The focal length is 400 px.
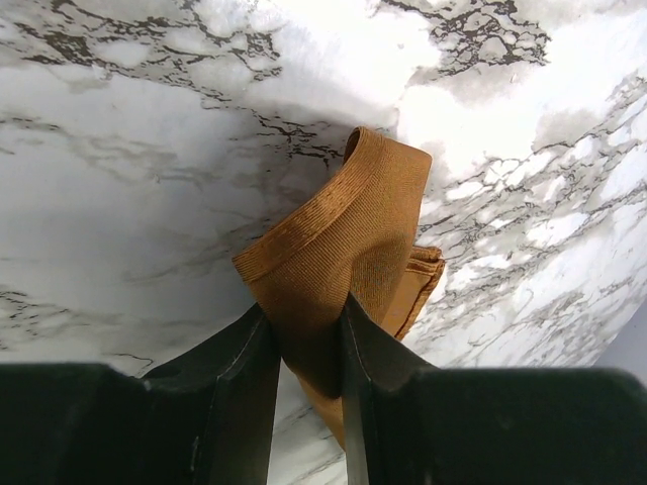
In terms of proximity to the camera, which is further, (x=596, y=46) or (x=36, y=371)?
(x=596, y=46)

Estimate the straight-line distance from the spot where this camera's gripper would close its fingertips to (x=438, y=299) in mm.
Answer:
105

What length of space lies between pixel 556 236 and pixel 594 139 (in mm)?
72

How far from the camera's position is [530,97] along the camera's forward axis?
0.558ft

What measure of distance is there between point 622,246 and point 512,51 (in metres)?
0.31

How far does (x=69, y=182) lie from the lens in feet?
0.30

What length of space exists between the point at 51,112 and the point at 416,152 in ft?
0.34

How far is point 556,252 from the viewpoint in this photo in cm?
28.7

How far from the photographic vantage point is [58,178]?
9.1cm

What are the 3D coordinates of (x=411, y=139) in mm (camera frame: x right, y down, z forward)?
(32, -40, 145)

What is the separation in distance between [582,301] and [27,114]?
464 mm

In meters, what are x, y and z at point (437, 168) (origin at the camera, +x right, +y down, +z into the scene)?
(0.045, -0.032, 0.162)

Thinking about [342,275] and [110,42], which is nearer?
[110,42]

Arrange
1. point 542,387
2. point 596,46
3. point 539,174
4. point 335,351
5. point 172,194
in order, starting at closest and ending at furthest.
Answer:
1. point 542,387
2. point 172,194
3. point 335,351
4. point 596,46
5. point 539,174

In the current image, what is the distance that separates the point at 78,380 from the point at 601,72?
0.24m

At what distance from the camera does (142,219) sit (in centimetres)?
10.7

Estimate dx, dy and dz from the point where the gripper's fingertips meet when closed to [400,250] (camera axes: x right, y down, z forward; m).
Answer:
(0.035, -0.018, 0.001)

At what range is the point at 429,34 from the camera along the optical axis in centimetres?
12.4

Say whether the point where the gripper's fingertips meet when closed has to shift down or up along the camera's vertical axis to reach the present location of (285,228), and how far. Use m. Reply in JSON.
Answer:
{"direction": "up", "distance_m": 0.024}

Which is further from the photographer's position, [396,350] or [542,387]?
[396,350]

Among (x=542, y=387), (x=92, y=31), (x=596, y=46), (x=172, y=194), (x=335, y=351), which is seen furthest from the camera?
(x=596, y=46)

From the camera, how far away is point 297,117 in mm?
116

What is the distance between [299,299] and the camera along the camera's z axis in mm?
118

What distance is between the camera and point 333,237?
4.54 inches

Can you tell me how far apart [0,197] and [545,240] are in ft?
0.92

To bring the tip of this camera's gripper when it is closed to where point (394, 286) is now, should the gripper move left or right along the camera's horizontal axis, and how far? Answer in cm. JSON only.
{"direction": "right", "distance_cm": 3.4}

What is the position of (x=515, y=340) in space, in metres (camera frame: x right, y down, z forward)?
(0.167, 0.082, 0.347)
